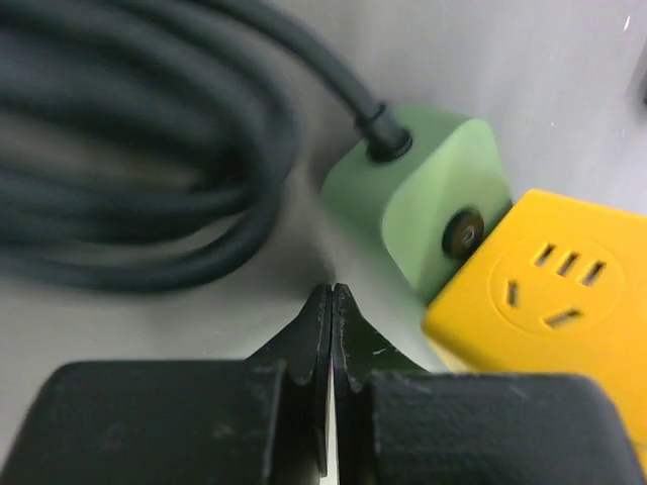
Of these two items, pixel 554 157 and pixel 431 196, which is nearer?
pixel 431 196

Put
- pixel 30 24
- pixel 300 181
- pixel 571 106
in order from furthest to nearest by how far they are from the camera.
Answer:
1. pixel 571 106
2. pixel 300 181
3. pixel 30 24

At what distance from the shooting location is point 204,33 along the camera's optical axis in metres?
0.093

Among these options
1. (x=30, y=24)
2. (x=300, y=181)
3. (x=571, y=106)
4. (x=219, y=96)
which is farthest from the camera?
(x=571, y=106)

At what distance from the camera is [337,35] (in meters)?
0.114

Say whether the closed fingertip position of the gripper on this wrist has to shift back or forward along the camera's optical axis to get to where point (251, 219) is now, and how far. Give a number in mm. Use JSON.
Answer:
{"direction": "back", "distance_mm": 32}

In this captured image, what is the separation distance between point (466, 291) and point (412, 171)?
3.8 centimetres

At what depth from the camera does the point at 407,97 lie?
0.139 m

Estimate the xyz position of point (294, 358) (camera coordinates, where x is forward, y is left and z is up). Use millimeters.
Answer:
(80, 7, -23)

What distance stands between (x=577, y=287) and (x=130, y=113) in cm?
11.6

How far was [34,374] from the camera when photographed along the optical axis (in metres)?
0.101

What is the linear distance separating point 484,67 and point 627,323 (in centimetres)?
11.2

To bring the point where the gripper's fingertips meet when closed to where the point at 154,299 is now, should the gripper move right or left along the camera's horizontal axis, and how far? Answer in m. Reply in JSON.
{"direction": "left", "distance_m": 0.051}

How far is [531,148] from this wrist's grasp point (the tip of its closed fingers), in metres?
0.135

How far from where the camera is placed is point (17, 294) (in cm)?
9.1

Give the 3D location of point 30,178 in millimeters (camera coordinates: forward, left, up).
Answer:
(87, 67, 15)

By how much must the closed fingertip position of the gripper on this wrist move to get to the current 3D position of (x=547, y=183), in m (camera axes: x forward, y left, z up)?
(0.078, -0.126, 0.054)

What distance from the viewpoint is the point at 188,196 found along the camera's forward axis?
10.6 centimetres

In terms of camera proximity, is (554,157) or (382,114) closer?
(382,114)

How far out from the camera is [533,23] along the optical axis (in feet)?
0.537

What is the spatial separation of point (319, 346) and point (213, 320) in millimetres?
52

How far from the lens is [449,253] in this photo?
0.116 m

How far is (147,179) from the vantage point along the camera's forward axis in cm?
10.1

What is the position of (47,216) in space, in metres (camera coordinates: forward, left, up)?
(0.092, 0.066, 0.006)

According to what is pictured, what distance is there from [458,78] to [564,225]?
2.89 inches

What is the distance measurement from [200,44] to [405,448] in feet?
0.318

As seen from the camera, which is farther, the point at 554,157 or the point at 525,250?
the point at 554,157
